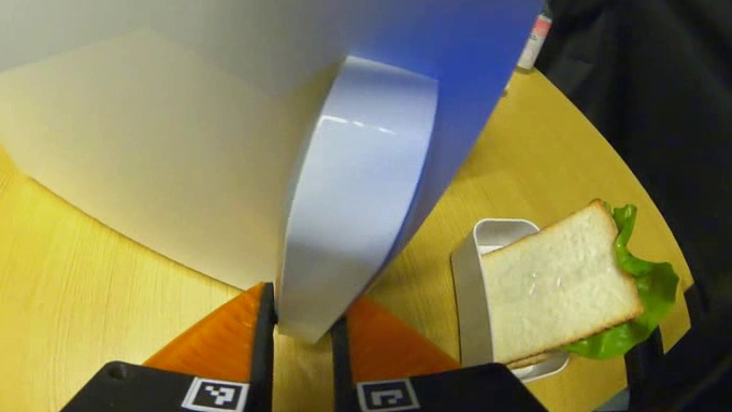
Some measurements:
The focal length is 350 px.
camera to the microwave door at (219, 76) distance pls 3.1 inches
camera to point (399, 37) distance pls 2.5 inches
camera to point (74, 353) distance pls 6.2 inches
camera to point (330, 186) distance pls 2.6 inches
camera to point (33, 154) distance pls 6.0 inches
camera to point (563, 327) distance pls 7.2 inches
